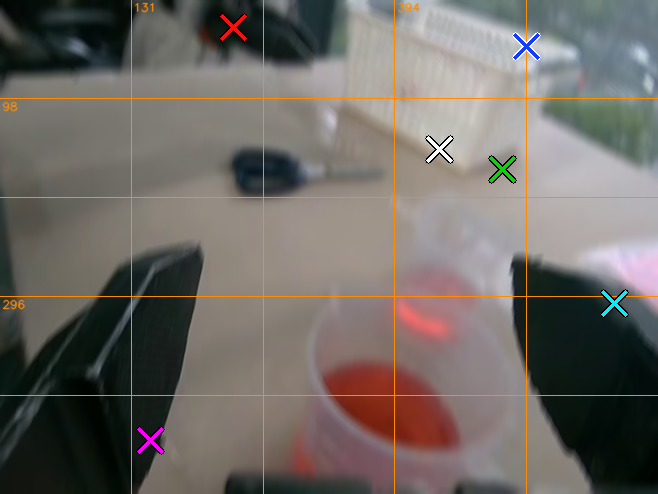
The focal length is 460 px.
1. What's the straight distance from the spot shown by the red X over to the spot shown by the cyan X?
0.350m
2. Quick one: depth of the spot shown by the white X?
0.558m
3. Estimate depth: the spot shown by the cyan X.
0.075m
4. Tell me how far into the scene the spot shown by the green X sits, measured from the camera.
0.569m
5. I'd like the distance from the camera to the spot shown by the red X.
0.352m
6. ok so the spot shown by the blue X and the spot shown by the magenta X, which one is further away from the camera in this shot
The spot shown by the blue X
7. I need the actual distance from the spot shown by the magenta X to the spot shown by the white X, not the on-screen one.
0.532m
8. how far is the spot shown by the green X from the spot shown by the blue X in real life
0.197m
